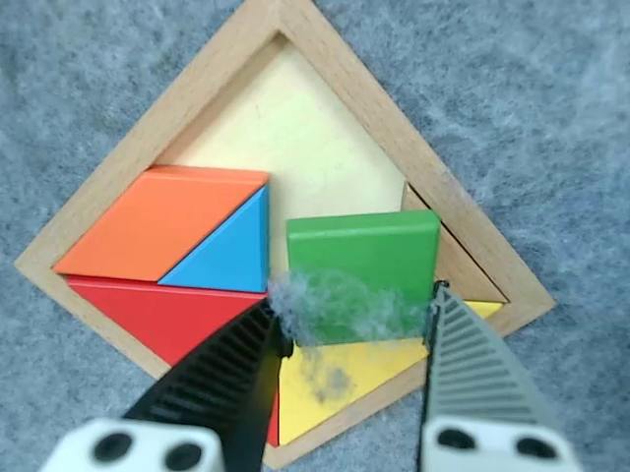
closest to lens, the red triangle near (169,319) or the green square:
green square
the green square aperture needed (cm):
3.0
